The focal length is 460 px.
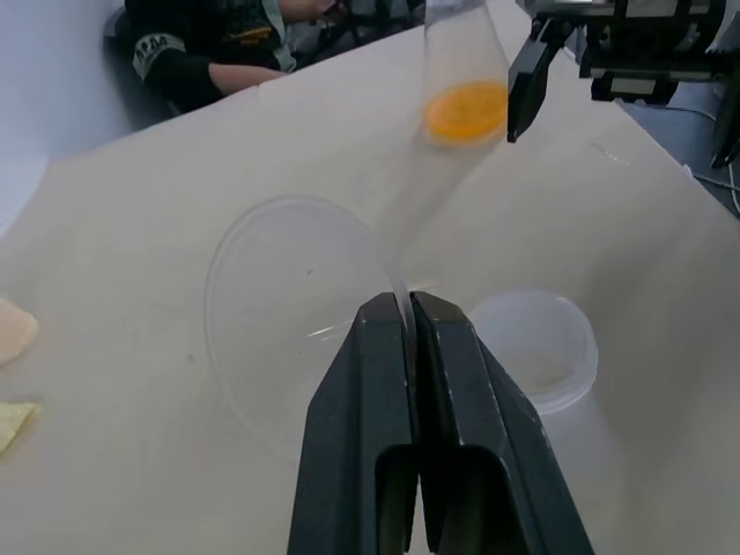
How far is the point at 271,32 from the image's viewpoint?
110.7cm

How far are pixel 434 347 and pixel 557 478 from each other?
25 millimetres

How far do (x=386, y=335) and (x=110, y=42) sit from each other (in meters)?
1.189

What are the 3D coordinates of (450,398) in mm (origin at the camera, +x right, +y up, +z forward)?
(11, -17, 63)

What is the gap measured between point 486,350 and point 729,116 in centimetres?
21.0

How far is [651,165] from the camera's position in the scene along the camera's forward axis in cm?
35.9

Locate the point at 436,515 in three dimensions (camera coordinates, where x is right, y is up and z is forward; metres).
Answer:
(0.010, -0.035, 0.067)

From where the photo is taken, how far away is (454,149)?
443mm

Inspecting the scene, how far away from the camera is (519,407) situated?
0.064 meters

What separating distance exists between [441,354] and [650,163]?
14.81 inches

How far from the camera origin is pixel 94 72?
2.965 feet

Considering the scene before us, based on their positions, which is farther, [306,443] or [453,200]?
[453,200]

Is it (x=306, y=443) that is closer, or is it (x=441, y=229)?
(x=306, y=443)

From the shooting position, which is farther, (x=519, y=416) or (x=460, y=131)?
(x=460, y=131)

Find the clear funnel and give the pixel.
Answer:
(302,312)

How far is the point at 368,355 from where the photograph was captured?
0.068 meters

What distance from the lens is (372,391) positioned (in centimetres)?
6.3

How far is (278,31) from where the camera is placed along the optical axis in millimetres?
1111
